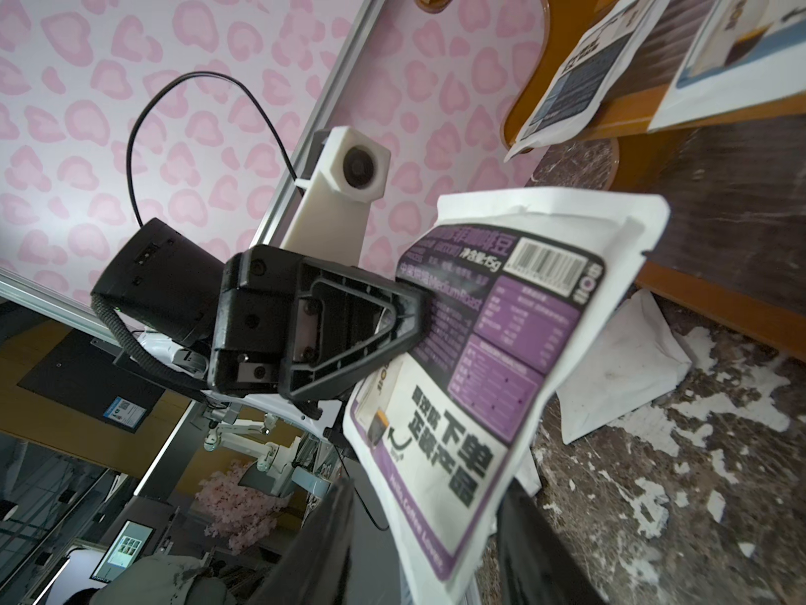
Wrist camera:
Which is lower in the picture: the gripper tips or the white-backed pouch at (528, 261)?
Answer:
The gripper tips
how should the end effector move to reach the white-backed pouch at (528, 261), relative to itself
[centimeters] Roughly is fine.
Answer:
Right by 3 centimetres, then up by 5 centimetres, then forward by 3 centimetres
